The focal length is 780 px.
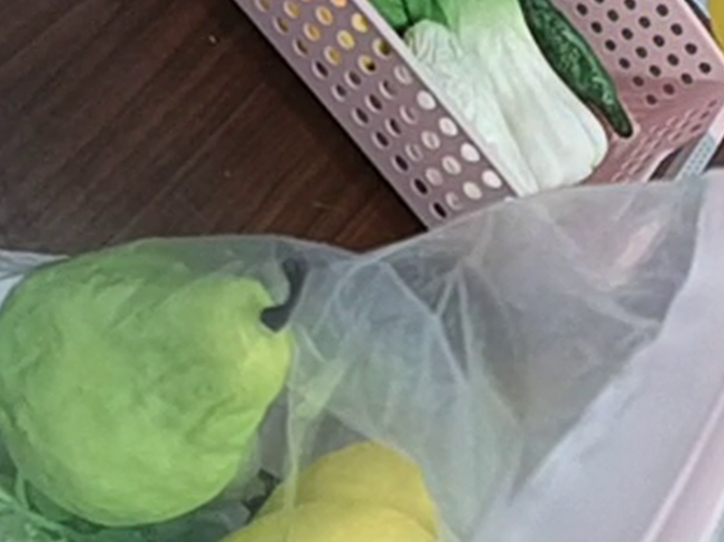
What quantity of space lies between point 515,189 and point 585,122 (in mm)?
93

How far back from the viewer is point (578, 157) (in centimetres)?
39.0

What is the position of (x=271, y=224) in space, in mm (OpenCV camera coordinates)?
(-42, -22, 362)

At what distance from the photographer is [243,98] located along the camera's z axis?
0.372 m

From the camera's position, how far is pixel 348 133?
15.50 inches

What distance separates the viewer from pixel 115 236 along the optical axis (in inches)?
12.87

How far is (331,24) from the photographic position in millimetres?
337

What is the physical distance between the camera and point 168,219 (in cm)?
34.0

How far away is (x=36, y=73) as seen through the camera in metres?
0.327

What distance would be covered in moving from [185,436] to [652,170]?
33.5 centimetres

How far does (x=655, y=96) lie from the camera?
0.473 meters

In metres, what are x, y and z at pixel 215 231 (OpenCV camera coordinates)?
(-0.066, -0.018, 0.349)

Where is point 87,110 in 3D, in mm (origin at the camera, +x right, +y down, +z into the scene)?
(-124, -72, 335)

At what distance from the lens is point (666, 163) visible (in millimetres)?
402
